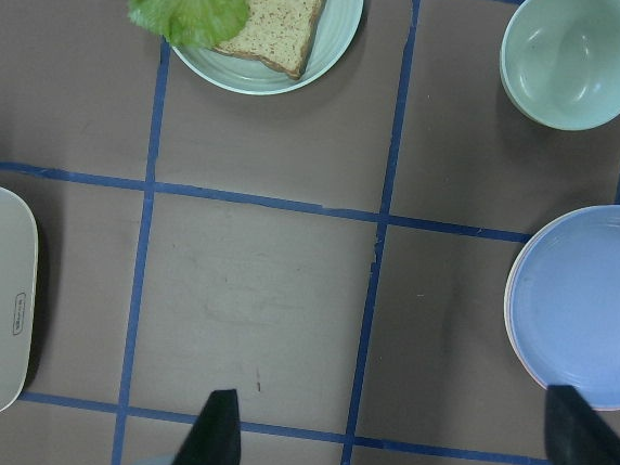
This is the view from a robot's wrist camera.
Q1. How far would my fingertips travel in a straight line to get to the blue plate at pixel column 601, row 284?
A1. Looks like 17.3 inches.

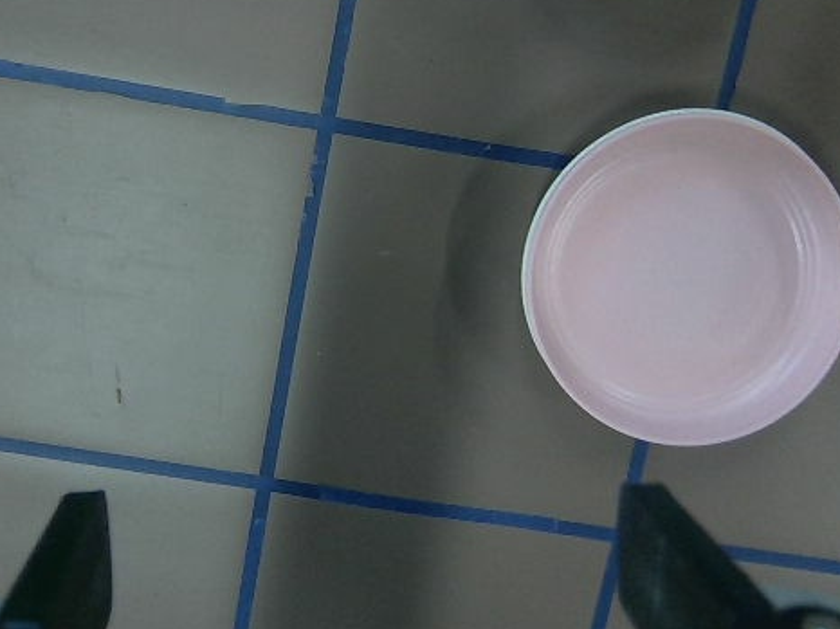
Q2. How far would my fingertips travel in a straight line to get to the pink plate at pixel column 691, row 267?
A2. Looks like 17.0 inches.

